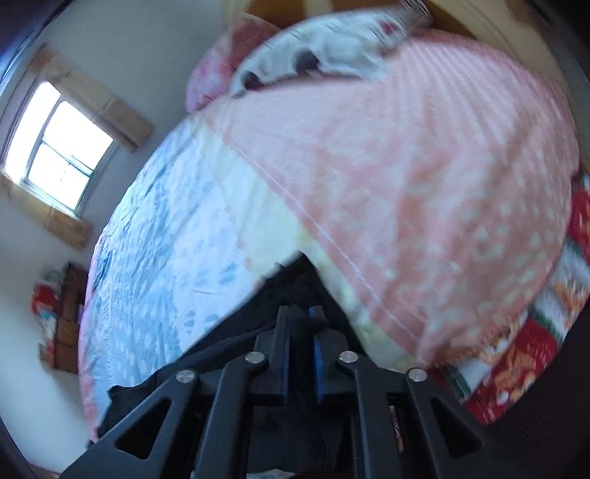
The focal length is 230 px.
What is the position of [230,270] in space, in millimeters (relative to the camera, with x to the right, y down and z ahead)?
(-70, 17, 232)

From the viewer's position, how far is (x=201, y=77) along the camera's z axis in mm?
776

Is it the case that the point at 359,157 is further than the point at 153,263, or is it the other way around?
the point at 153,263

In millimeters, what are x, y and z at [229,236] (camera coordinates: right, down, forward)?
(-82, -21, 267)

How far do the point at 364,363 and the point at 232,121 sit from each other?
2.108 ft

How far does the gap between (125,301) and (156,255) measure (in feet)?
0.61

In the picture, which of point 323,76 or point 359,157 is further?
point 323,76

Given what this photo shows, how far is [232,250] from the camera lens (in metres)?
0.24

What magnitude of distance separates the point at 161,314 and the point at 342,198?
13.35 inches

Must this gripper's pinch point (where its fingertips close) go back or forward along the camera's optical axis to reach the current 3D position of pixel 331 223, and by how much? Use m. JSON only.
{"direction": "forward", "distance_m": 0.044}

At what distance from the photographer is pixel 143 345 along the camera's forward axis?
34.2 cm

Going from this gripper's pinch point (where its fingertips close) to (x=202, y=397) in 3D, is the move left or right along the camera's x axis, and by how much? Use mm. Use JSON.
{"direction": "left", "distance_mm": 33}

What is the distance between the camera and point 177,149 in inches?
29.18

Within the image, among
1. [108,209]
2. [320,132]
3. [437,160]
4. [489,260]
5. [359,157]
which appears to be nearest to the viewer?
[489,260]

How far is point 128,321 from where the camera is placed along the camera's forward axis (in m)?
0.42

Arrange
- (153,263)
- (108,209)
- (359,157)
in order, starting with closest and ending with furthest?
1. (359,157)
2. (153,263)
3. (108,209)

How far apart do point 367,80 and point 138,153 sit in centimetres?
225.0

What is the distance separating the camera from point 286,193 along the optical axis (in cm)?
23.0

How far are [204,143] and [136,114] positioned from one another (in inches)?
67.99

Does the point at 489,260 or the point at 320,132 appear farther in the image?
the point at 320,132

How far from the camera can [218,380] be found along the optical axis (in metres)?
0.07

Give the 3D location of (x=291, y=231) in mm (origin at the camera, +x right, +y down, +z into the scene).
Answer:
(-4, -20, 198)

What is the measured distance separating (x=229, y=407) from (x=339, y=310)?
0.09 meters

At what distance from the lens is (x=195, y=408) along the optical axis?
57mm

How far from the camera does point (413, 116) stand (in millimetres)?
171

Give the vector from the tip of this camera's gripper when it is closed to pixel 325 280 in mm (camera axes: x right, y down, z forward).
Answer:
(18, -19, 24)

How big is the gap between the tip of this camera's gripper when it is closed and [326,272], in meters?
0.04
